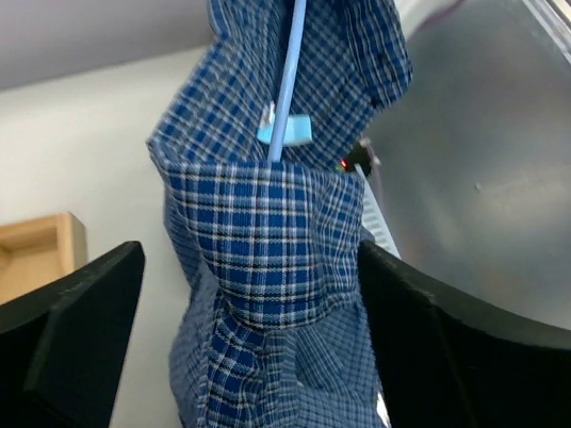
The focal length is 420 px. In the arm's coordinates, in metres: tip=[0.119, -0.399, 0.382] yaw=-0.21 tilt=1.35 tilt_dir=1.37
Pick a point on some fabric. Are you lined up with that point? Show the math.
Fabric: pixel (278, 216)
Going straight down, the gripper lands at: (268, 363)
Gap right in the image ≈ 0.012 m
Gap up in the image ≈ 0.011 m
Image right, in the arm's axes = (cos(yaw), sin(yaw)) = (cos(-0.21), sin(-0.21)) = (0.978, -0.208)
Image up, in the arm's axes = (-sin(yaw), cos(yaw)) = (0.208, 0.978)
Move = gap right × image right + gap up × image up = 0.012 × (0.978, -0.208) + 0.011 × (0.208, 0.978) = (0.014, 0.008) m
Goal = tip + move = (0.119, -0.399) + (0.014, 0.008) = (0.133, -0.391) m
Distance to move = √(0.014² + 0.008²) = 0.016 m
Lined up (within 0.02 m)? 0.016 < 0.02, so yes
